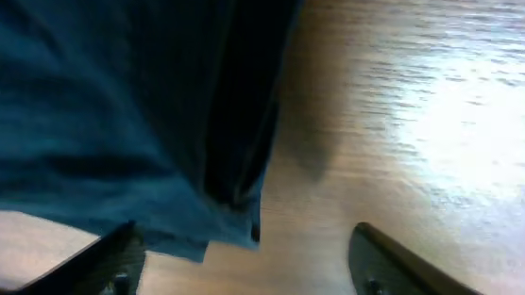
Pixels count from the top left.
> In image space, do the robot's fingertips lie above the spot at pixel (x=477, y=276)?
yes
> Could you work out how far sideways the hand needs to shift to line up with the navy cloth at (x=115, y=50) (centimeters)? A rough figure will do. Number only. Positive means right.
-4
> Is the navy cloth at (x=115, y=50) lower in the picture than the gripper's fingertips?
no
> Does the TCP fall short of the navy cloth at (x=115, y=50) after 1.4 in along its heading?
no
